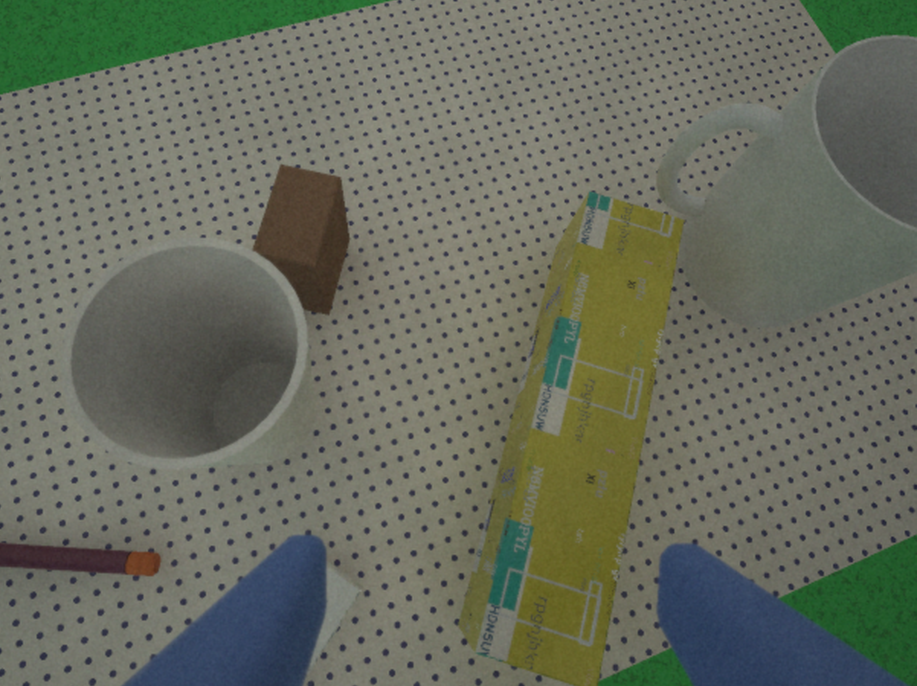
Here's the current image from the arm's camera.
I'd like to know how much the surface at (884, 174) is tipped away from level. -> 88 deg
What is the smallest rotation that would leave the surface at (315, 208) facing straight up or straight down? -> 0 deg
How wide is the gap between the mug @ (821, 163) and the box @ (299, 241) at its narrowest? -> 151 mm
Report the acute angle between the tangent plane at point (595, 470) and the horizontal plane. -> 0 deg
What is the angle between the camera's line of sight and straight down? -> 17 deg
